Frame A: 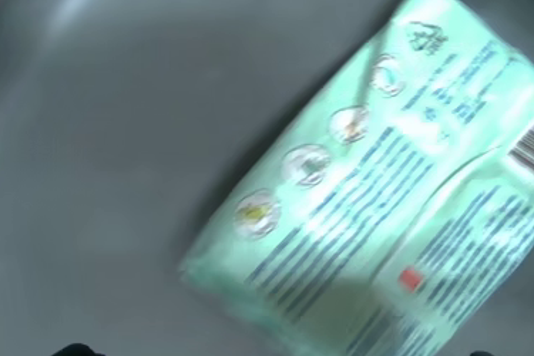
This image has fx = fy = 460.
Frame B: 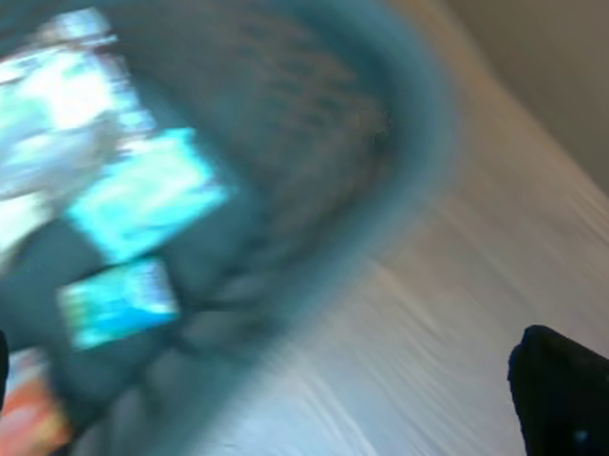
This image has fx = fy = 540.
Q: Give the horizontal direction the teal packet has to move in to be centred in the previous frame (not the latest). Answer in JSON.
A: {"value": "left"}
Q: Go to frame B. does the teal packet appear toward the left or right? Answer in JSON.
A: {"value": "left"}
